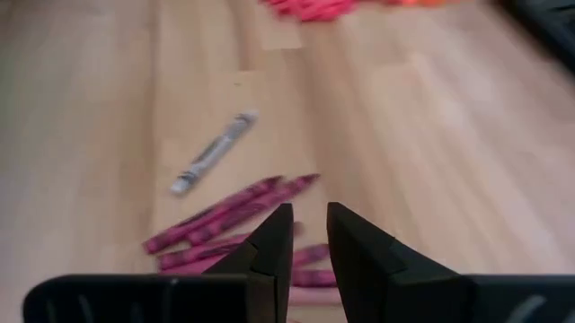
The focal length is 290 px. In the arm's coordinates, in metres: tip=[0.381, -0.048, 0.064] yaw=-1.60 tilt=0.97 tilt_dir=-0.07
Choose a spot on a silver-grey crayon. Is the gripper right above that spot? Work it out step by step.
Silver-grey crayon: at (212, 153)
Spot straight below the gripper: (297, 263)
Gap right in the picture ≈ -0.058 m
Gap up in the picture ≈ 0.075 m
Picture right, in the arm's axes = (cos(yaw), sin(yaw)) = (cos(-1.60), sin(-1.60)) = (-0.029, -1.000)
Picture up, in the arm's axes = (-sin(yaw), cos(yaw)) = (1.000, -0.029)
Move = gap right × picture right + gap up × picture up = -0.058 × (-0.029, -1.000) + 0.075 × (1.000, -0.029) = (0.077, 0.056) m
New position = tip + move = (0.381, -0.048) + (0.077, 0.056) = (0.458, 0.008) m
Distance to move = √(0.077² + 0.056²) = 0.095 m
Lined up (within 0.02 m)? 0.095 ≥ 0.02, so no
